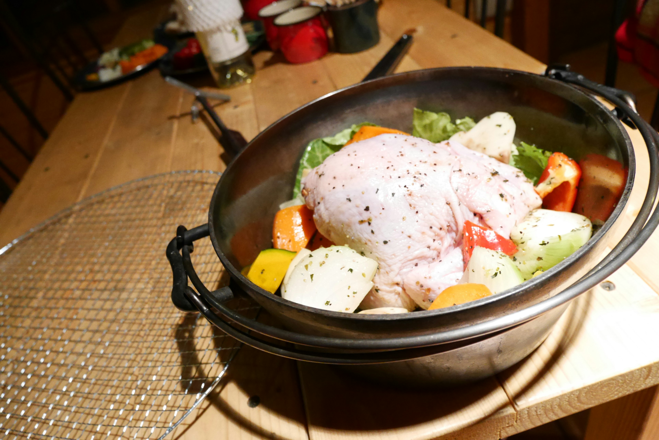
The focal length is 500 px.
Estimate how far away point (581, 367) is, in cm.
35.0
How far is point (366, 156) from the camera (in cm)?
42.8
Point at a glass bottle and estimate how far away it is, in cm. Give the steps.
Pixel: (227, 55)
Edges: (217, 28), (239, 83)
Size in the image = sqrt((239 - 217)^2 + (83 - 28)^2) = 59 px
Real size ≈ 9.6 cm
Depth = focal length * real size / size in the image = 500 * 9.6 / 59 = 81.4 cm
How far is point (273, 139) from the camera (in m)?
0.472
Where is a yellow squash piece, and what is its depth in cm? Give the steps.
Pixel: (460, 295)
Edges: (428, 307), (487, 287)
Size in the image = sqrt((487 - 428)^2 + (307 - 287)^2) = 62 px
Real size ≈ 4.2 cm
Depth = focal length * real size / size in the image = 500 * 4.2 / 62 = 33.9 cm
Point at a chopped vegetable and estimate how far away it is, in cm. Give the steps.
Pixel: (330, 279)
Edges: (281, 286), (377, 269)
Size in the image = sqrt((377 - 281)^2 + (286 - 269)^2) = 97 px
Real size ≈ 7.2 cm
Depth = focal length * real size / size in the image = 500 * 7.2 / 97 = 37.1 cm
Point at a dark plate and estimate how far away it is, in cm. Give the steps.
Pixel: (100, 84)
Edges: (74, 82), (168, 52)
Size in the image = sqrt((168 - 74)^2 + (82 - 52)^2) = 99 px
Real size ≈ 20.4 cm
Depth = focal length * real size / size in the image = 500 * 20.4 / 99 = 103.0 cm
